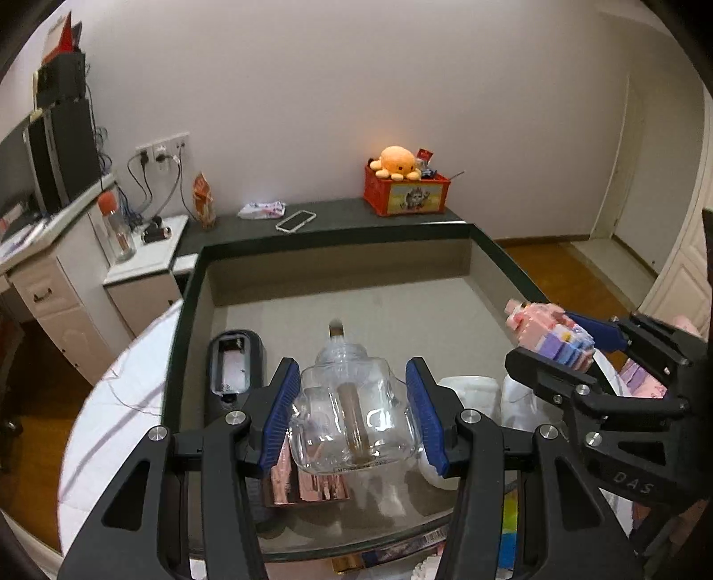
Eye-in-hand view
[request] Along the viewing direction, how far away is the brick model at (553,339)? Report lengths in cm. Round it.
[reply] around 10 centimeters
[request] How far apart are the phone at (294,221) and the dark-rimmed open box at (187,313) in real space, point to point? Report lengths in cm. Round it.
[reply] around 89 centimeters
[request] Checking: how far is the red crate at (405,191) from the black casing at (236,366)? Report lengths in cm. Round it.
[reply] around 101 centimeters
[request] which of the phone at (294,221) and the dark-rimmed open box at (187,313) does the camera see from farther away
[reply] the phone
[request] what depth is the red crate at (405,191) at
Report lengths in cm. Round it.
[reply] around 103 centimeters
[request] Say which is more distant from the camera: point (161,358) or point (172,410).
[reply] point (161,358)
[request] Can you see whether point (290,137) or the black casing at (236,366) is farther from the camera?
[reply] point (290,137)
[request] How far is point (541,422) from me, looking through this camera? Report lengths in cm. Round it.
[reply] around 12 centimeters
